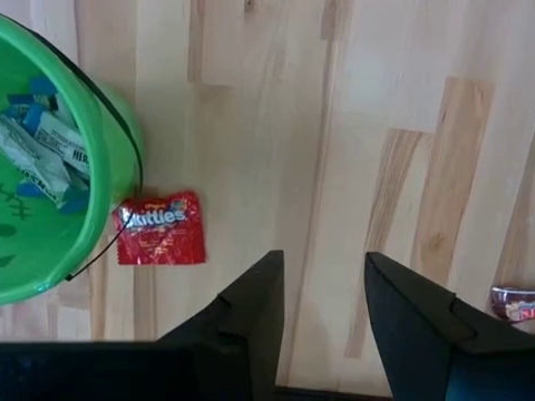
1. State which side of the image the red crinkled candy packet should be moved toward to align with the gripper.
Right.
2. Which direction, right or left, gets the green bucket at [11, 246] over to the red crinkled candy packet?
Right.
